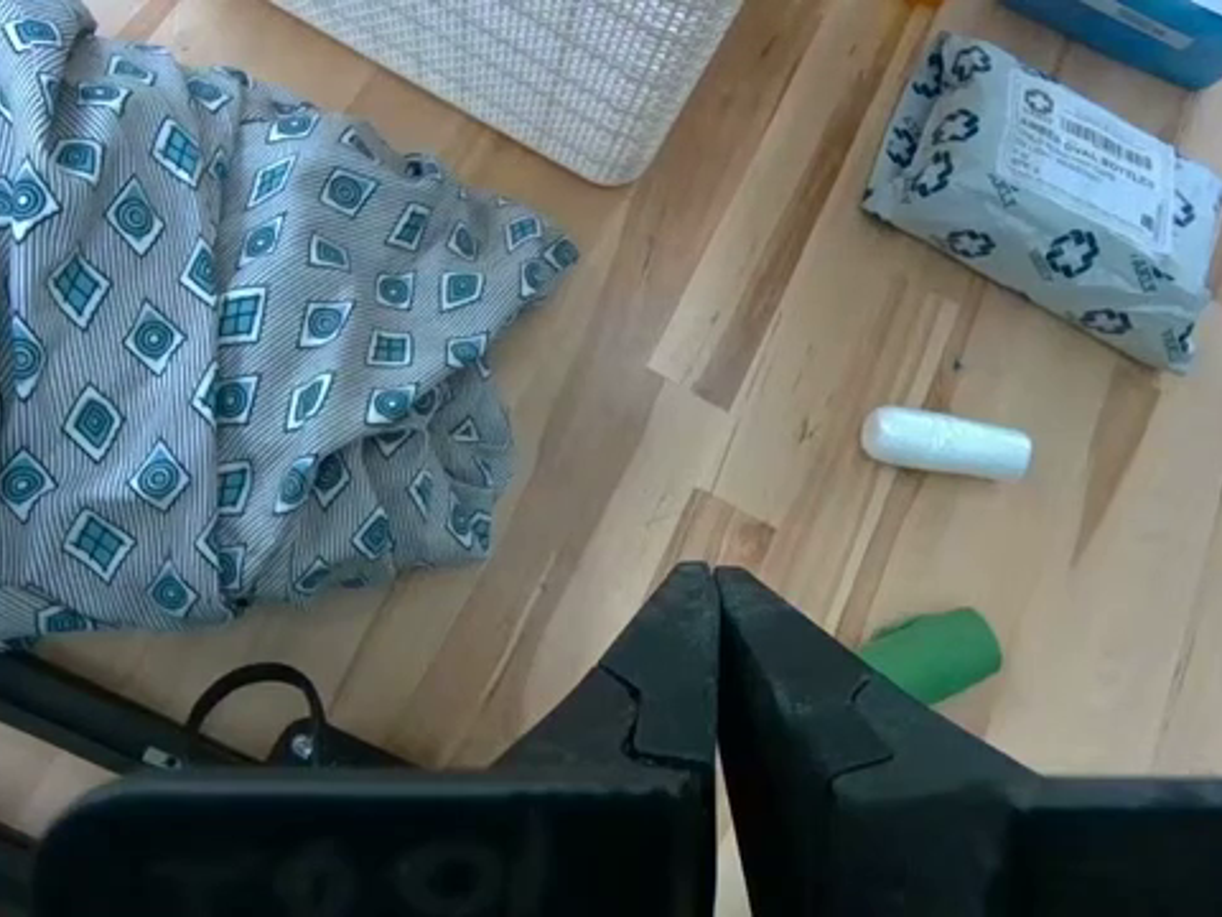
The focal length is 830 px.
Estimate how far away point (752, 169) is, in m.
0.418
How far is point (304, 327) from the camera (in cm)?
27.8
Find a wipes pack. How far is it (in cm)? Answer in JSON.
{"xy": [1050, 194], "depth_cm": 39.6}
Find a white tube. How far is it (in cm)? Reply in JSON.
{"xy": [912, 436], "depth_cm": 38.3}
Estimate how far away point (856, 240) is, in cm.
42.3
